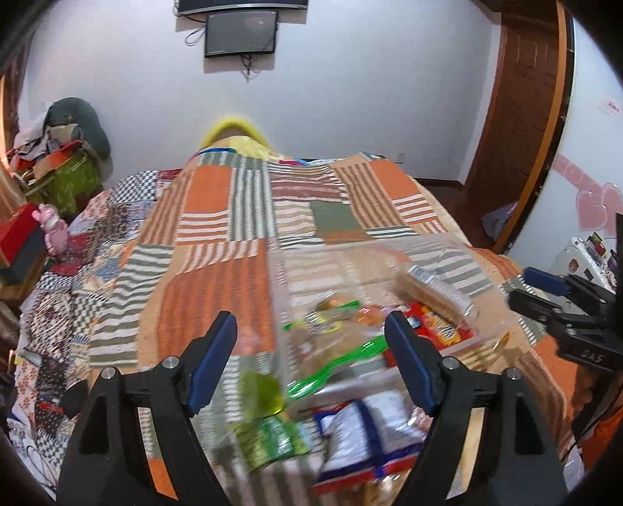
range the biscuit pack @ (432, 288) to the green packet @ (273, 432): 9.0 in
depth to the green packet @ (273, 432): 6.5 in
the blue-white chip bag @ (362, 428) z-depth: 5.2 in
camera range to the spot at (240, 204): 21.4 in
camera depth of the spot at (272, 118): 51.7 in
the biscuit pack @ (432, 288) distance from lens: 10.0 in
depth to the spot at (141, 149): 44.9 in
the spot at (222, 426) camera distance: 6.9 in
